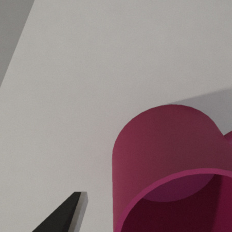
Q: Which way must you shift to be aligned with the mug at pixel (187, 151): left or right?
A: right
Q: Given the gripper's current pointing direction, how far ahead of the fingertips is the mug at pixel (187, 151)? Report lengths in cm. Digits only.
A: 3.8
